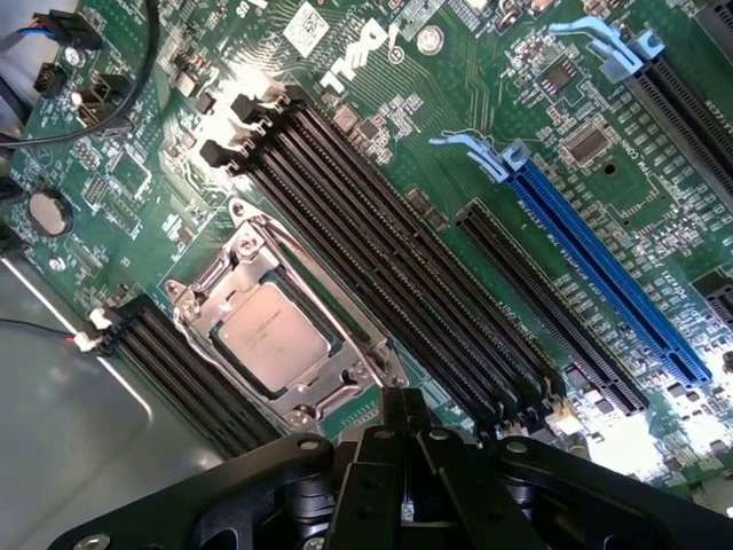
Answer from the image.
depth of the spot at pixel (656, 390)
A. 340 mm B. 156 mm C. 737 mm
B.
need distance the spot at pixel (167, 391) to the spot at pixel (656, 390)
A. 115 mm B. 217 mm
B.
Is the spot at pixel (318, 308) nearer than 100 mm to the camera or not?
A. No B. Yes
A.
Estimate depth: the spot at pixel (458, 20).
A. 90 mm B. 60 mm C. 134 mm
C.
